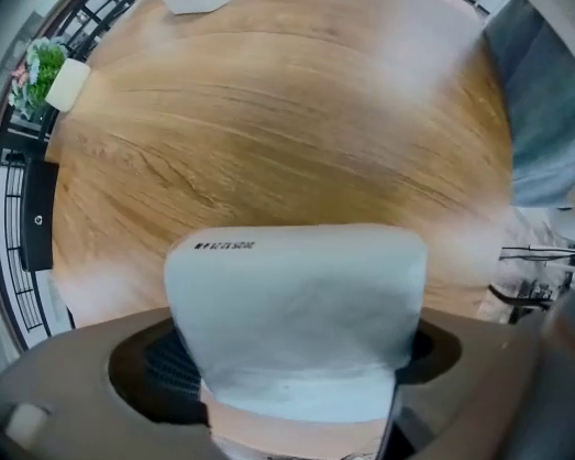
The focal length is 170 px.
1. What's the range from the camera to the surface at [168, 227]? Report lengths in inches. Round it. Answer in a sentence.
The camera is 5 in from the surface at [168, 227].
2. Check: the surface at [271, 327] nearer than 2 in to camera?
no
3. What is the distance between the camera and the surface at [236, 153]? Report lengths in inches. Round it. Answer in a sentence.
I'd say 5 in.
